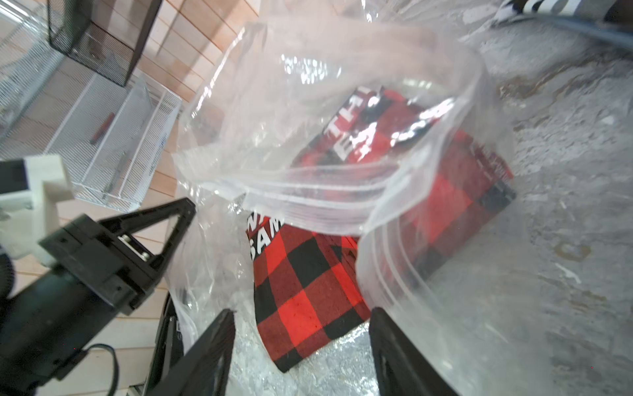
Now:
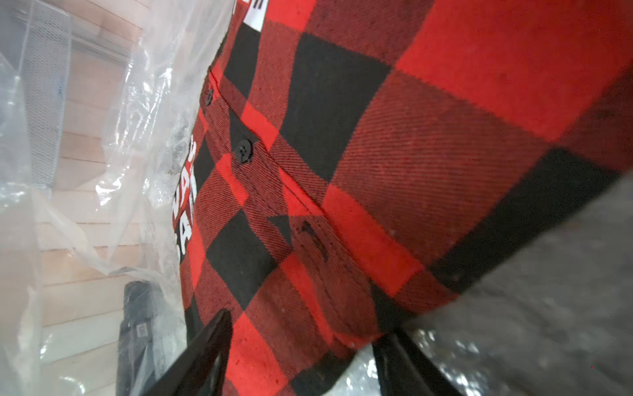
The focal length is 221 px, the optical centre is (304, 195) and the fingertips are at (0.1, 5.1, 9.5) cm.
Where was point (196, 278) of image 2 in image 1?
[273, 268]
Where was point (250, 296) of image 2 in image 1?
[309, 281]
